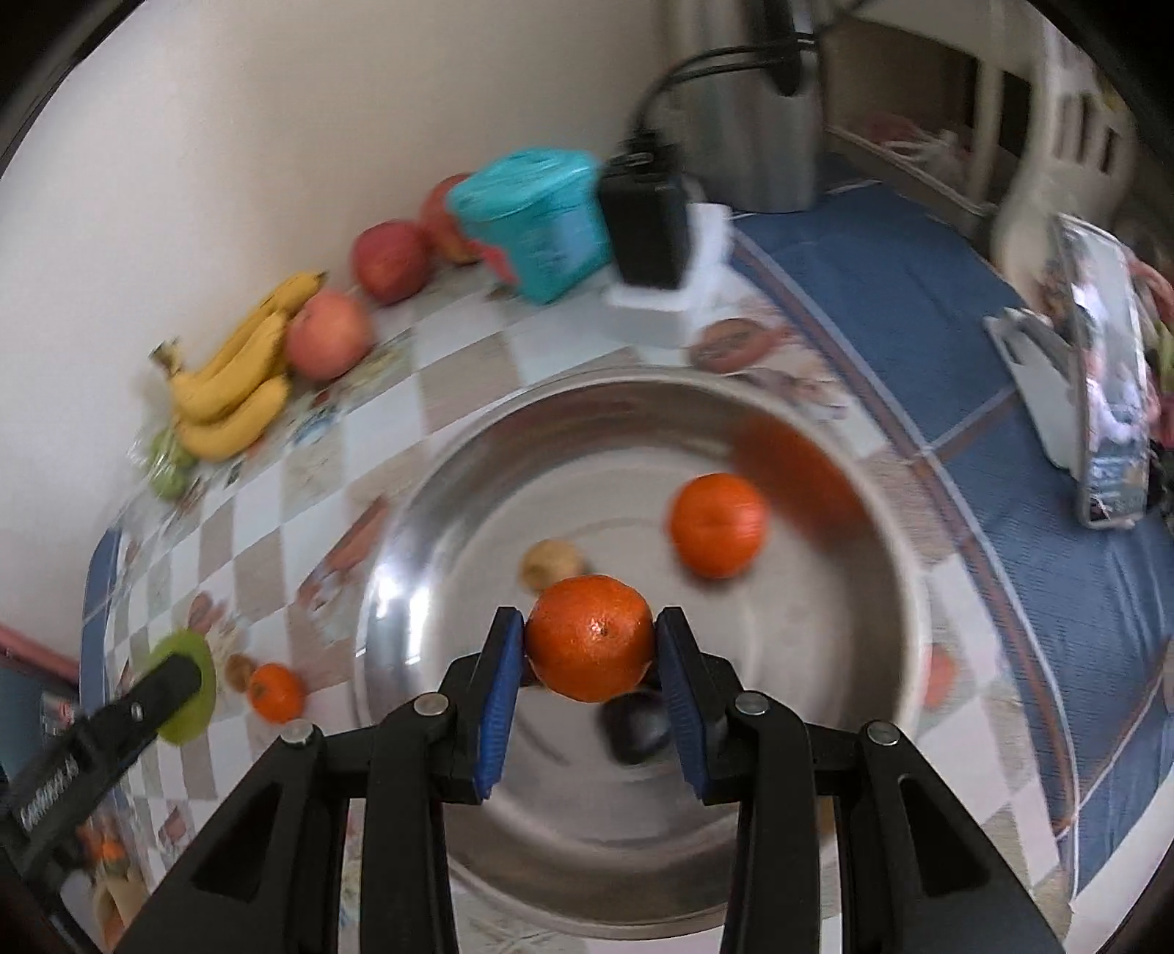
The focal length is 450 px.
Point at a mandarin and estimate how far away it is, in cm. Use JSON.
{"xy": [591, 637], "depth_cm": 11.2}
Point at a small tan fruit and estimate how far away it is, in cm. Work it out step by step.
Position in the image: (552, 563)
Endpoints: (519, 577), (578, 550)
Apparent size = sqrt((578 - 519)^2 + (577 - 550)^2) = 65 px
True size ≈ 2.7 cm
Distance from the camera = focal length * true size / apparent size = 450 * 2.7 / 65 = 18.7 cm
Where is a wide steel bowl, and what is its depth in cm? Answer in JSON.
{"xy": [441, 514], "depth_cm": 20.8}
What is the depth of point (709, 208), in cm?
24.0
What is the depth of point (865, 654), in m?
0.140
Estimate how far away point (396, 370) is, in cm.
29.3
